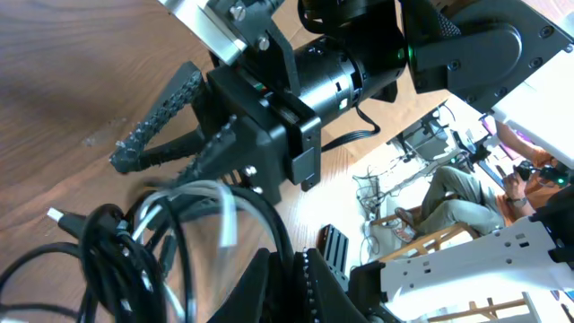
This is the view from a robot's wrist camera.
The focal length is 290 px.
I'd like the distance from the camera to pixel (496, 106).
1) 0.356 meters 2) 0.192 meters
2
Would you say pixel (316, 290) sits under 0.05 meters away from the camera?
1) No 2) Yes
1
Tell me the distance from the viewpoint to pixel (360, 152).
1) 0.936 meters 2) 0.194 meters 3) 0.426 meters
1
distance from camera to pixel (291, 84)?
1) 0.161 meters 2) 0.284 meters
1
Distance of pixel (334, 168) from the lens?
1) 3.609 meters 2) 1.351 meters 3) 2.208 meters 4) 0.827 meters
4
